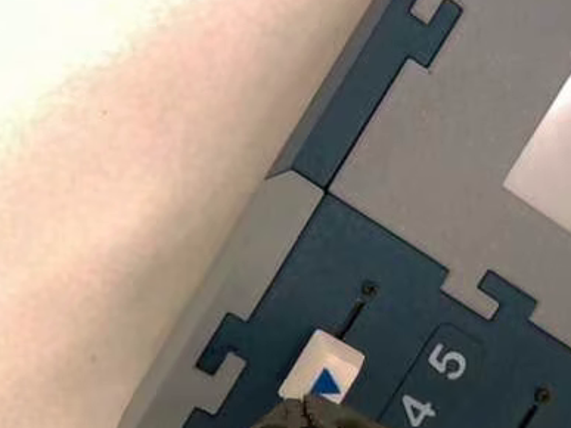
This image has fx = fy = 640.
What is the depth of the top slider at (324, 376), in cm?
15.2
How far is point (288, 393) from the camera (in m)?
0.156
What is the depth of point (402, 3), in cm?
14.9
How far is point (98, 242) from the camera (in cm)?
23.5
